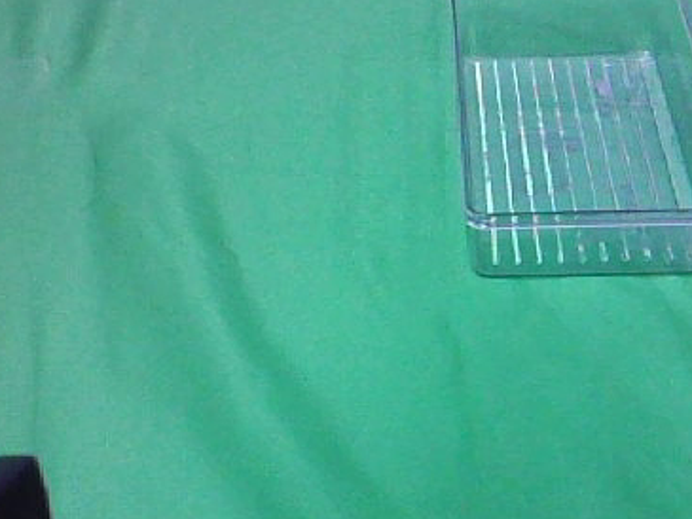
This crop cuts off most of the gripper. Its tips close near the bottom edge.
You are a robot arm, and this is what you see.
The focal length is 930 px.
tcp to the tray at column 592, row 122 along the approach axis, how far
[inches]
16.9 inches

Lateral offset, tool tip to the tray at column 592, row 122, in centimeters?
Right 10.1 centimeters

